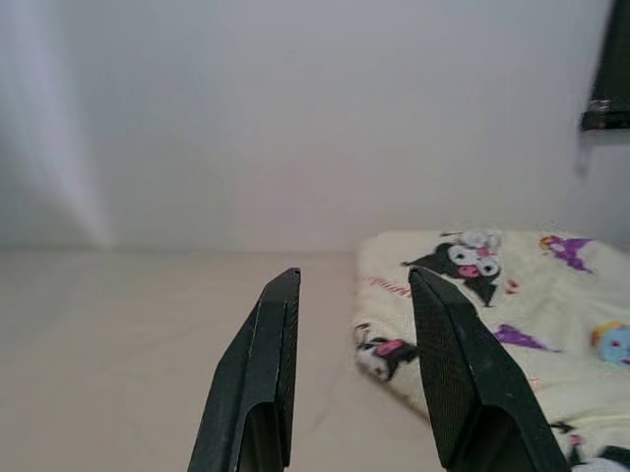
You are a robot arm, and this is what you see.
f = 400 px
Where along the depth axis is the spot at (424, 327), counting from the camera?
10.1 cm

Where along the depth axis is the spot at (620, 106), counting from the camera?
92.2 cm

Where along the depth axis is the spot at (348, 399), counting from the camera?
62.8 cm

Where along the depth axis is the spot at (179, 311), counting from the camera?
87.1 cm

